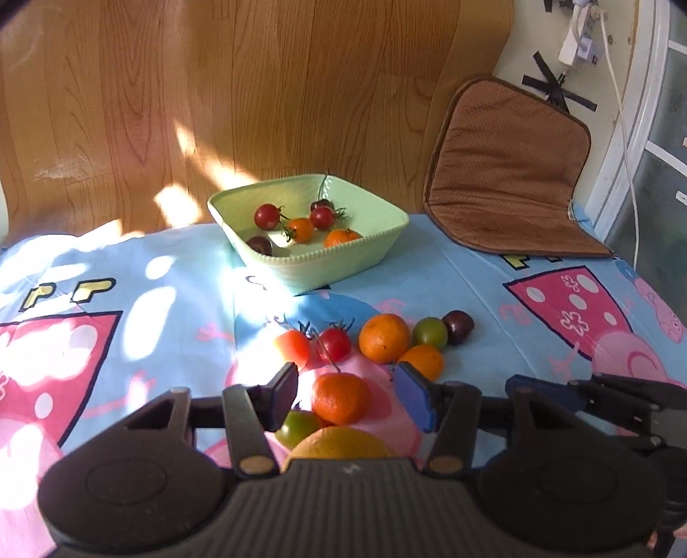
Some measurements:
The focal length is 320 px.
From the camera, how far is the wood-pattern mat seen at (258,86)?
(a) 308.7cm (b) 143.4cm (c) 66.6cm (d) 30.9cm
d
From the camera, how far is the blue cartoon-pig sheet seen at (129,301)?
(a) 25.2cm (b) 14.7cm
a
From the camera, how far is the big yellow citrus seen at (344,442)?
(a) 40.2cm (b) 69.4cm (c) 13.5cm (d) 23.3cm
c
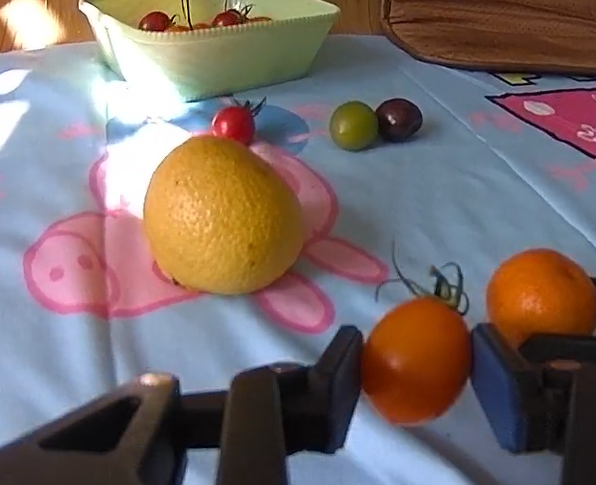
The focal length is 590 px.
From the camera, how far is the green bowl seen at (209,47)?
(a) 36.6cm (b) 52.5cm
a
From the camera, how far is the surface at (15,377)?
(a) 30.9cm (b) 47.7cm (c) 20.0cm
c
From the camera, how far is the yellow citrus seen at (222,214)?
(a) 43.4cm (b) 21.0cm (c) 89.7cm
b
